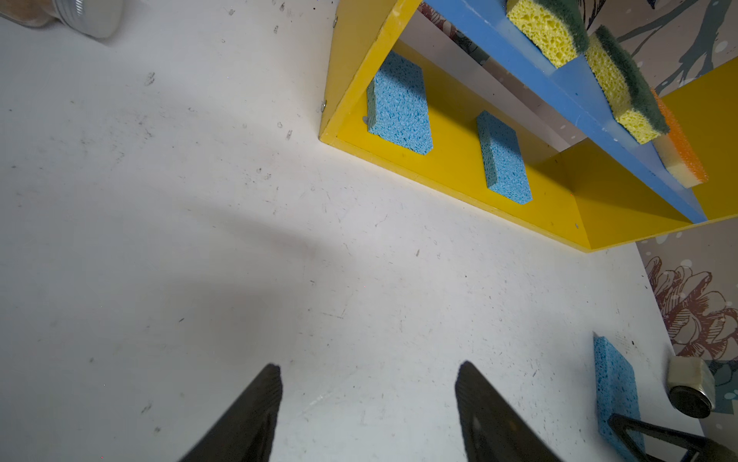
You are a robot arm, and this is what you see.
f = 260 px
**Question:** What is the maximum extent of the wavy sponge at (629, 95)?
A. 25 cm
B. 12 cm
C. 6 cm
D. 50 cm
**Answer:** B

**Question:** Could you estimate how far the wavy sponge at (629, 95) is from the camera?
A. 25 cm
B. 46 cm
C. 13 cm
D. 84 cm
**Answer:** A

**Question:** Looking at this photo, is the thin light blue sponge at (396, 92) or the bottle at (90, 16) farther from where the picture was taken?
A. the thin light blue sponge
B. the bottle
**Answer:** A

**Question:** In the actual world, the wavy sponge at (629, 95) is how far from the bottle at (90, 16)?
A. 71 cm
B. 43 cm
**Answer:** B

